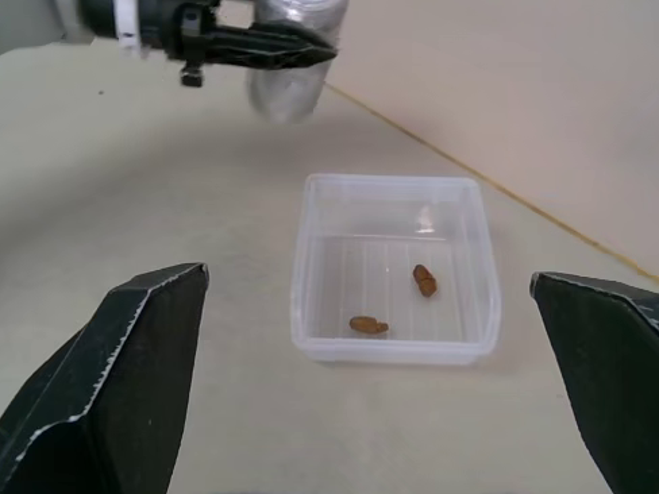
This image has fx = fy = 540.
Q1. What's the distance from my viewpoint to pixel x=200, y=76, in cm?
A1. 30.6

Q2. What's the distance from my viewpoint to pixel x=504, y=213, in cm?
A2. 35.6

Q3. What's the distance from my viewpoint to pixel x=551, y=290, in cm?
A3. 9.8

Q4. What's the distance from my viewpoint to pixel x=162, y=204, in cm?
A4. 35.9

